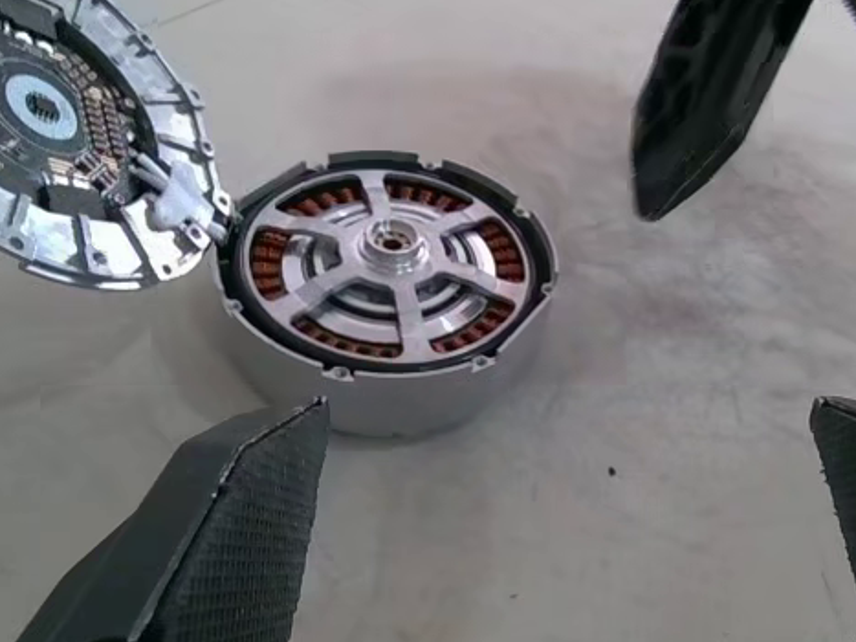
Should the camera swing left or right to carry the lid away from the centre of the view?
right

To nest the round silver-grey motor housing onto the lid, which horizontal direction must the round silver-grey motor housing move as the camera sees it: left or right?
left

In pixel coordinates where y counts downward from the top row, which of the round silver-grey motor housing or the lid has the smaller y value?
the lid

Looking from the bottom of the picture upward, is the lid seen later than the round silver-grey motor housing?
yes

